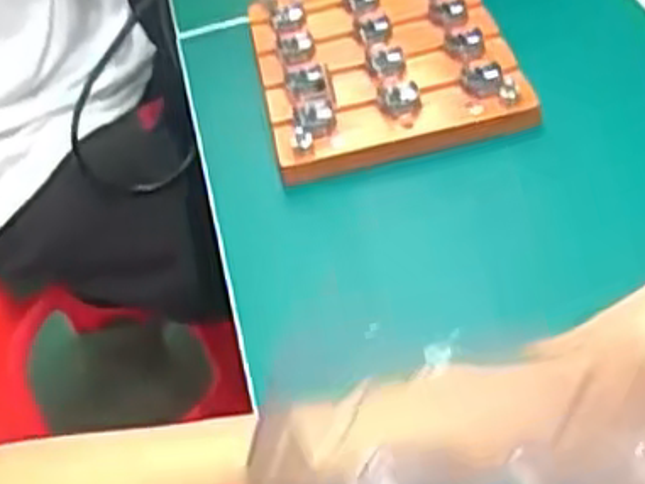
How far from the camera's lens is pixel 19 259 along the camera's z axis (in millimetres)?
900

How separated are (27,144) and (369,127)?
0.36 m

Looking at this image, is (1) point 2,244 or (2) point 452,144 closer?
(2) point 452,144

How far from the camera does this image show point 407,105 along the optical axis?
587mm

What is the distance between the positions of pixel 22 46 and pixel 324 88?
0.32 metres

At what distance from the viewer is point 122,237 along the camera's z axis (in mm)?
861

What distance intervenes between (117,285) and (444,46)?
1.340ft

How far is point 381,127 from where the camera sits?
0.57 m

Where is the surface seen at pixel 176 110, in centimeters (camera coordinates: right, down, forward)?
(-14.4, -13.1, 104.3)

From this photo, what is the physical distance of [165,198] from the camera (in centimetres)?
83.4

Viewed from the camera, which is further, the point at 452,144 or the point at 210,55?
the point at 210,55

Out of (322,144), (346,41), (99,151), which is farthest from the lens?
(99,151)

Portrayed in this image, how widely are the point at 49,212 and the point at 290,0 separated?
30.0 cm

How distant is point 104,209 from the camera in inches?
33.49

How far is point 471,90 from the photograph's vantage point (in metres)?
0.58

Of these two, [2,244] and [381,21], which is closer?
[381,21]

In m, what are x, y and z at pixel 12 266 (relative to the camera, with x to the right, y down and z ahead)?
(-0.262, 0.020, 0.905)

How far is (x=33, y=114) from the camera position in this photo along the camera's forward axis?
851 millimetres

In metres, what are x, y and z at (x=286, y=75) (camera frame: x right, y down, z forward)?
(-0.021, -0.101, 0.623)

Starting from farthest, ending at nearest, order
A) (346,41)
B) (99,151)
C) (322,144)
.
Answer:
(99,151) → (346,41) → (322,144)

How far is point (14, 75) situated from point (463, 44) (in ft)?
1.27

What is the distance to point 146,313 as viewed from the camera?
1.35m

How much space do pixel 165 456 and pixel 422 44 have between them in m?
0.34
